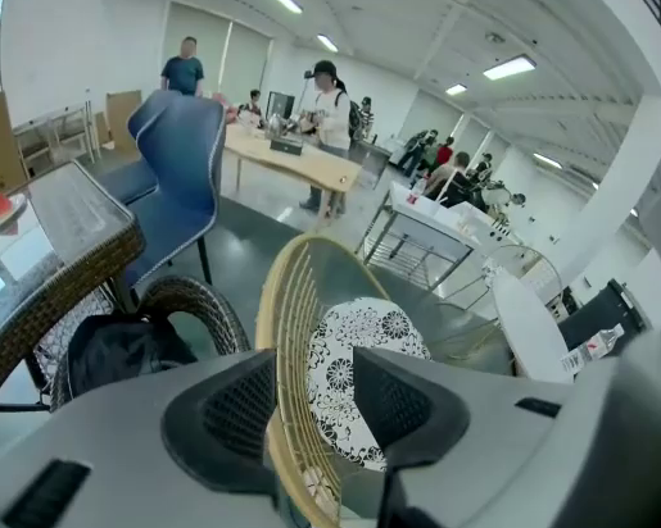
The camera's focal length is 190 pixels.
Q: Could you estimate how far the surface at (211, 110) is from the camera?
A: 42 centimeters.
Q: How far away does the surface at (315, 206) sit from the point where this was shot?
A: 231 centimeters.
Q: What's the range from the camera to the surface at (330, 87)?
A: 133 centimeters.
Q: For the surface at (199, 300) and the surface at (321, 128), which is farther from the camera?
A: The surface at (321, 128).
